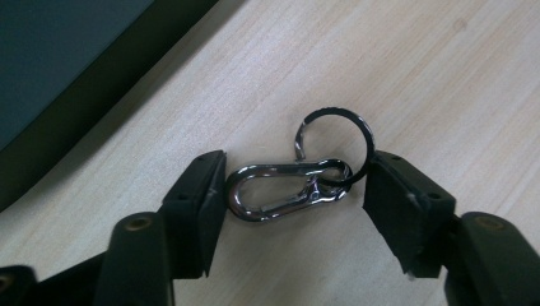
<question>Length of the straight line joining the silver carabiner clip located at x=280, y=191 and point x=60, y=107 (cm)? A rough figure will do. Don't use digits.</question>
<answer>Eight centimetres</answer>
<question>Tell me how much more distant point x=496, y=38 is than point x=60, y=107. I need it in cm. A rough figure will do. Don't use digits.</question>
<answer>Four centimetres</answer>
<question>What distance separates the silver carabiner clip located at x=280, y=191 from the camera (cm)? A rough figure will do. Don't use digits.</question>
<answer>Eleven centimetres</answer>
